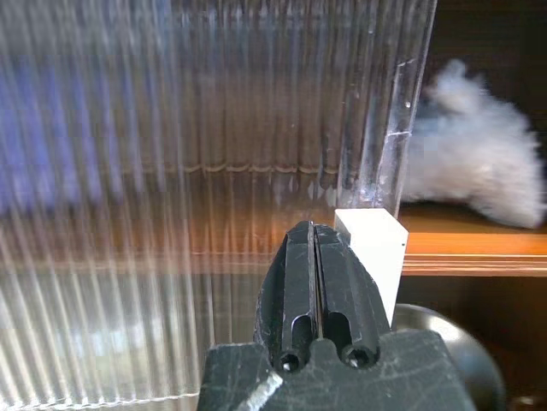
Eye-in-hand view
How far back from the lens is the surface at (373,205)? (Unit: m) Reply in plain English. The camera is separated from the surface at (373,205) by 0.154 m.
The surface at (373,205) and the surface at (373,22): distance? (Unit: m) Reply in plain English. The surface at (373,205) and the surface at (373,22) sit about 0.076 m from each other.
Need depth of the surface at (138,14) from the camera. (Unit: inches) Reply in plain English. The distance between the lens and the surface at (138,14) is 5.0 in.
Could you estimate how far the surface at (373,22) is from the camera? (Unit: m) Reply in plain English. The depth of the surface at (373,22) is 0.129 m.
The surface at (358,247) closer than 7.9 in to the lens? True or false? True
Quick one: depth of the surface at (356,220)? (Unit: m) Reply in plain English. The distance between the lens and the surface at (356,220) is 0.133 m.
